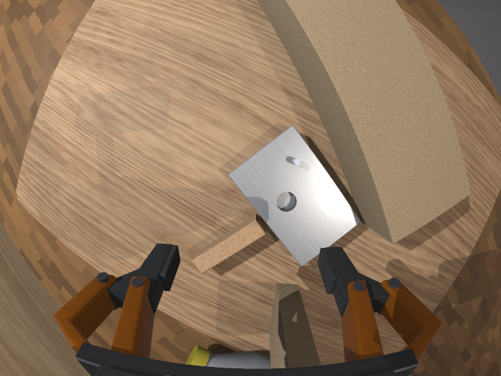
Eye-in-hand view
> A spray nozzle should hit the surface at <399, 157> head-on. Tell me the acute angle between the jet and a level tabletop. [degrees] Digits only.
90
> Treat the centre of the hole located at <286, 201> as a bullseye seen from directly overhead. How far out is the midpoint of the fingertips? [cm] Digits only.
2.7
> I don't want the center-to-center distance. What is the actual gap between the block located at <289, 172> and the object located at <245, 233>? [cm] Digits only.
0.5
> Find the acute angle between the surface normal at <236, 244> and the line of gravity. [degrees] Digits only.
0
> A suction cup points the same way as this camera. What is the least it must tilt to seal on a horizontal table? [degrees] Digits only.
8
